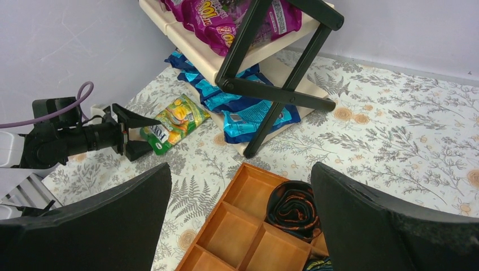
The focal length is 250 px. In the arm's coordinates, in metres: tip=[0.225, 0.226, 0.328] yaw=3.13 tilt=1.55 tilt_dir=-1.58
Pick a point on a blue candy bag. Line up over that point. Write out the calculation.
Blue candy bag: pixel (243, 121)
Where the gripper would land: (288, 270)
Offset right in the picture ≈ -0.055 m
Offset up in the picture ≈ 0.270 m
Picture right, in the arm's axes = (cos(yaw), sin(yaw)) = (cos(3.13), sin(3.13)) = (-1.000, 0.012)
Picture up, in the arm's axes = (-sin(yaw), cos(yaw)) = (-0.012, -1.000)
Move = offset right · picture right + offset up · picture up = -0.055 · (-1.000, 0.012) + 0.270 · (-0.012, -1.000) = (0.052, -0.271) m
Goal = tip + move = (0.225, 0.226) + (0.052, -0.271) = (0.277, -0.045) m
Length of the move = √(0.052² + (-0.271)²) = 0.276 m
Lined up to begin with (within 0.02 m)? 0.276 ≥ 0.02, so no
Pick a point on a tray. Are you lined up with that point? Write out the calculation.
Tray: pixel (240, 244)
Where the gripper would land: (288, 270)
Offset right in the picture ≈ -0.080 m
Offset up in the picture ≈ 0.044 m
Picture right, in the arm's axes = (cos(yaw), sin(yaw)) = (cos(3.13), sin(3.13)) = (-1.000, 0.012)
Picture up, in the arm's axes = (-sin(yaw), cos(yaw)) = (-0.012, -1.000)
Move = offset right · picture right + offset up · picture up = -0.080 · (-1.000, 0.012) + 0.044 · (-0.012, -1.000) = (0.079, -0.045) m
Goal = tip + move = (0.225, 0.226) + (0.079, -0.045) = (0.304, 0.181) m
Length of the move = √(0.079² + (-0.045)²) = 0.091 m
Lined up (within 0.02 m)? 0.091 ≥ 0.02, so no
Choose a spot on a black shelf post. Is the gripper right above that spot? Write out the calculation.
Black shelf post: pixel (283, 96)
Where the gripper would land: (288, 270)
Offset right in the picture ≈ 0.034 m (measured in the arm's xy plane; from this camera angle, the point appears left of the landing spot)
Offset up in the picture ≈ 0.260 m
Picture right, in the arm's axes = (cos(yaw), sin(yaw)) = (cos(3.13), sin(3.13)) = (-1.000, 0.012)
Picture up, in the arm's axes = (-sin(yaw), cos(yaw)) = (-0.012, -1.000)
Move = offset right · picture right + offset up · picture up = 0.034 · (-1.000, 0.012) + 0.260 · (-0.012, -1.000) = (-0.037, -0.260) m
Goal = tip + move = (0.225, 0.226) + (-0.037, -0.260) = (0.188, -0.034) m
Length of the move = √((-0.037)² + (-0.260)²) = 0.263 m
Lined up (within 0.02 m)? 0.263 ≥ 0.02, so no
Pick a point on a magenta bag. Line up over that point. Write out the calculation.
Magenta bag: pixel (215, 16)
Where the gripper would land: (288, 270)
Offset right in the picture ≈ -0.049 m
Offset up in the picture ≈ 0.297 m
Picture right, in the arm's axes = (cos(yaw), sin(yaw)) = (cos(3.13), sin(3.13)) = (-1.000, 0.012)
Picture up, in the arm's axes = (-sin(yaw), cos(yaw)) = (-0.012, -1.000)
Move = offset right · picture right + offset up · picture up = -0.049 · (-1.000, 0.012) + 0.297 · (-0.012, -1.000) = (0.045, -0.298) m
Goal = tip + move = (0.225, 0.226) + (0.045, -0.298) = (0.270, -0.072) m
Length of the move = √(0.045² + (-0.298)²) = 0.301 m
Lined up to begin with (within 0.02 m)? 0.301 ≥ 0.02, so no
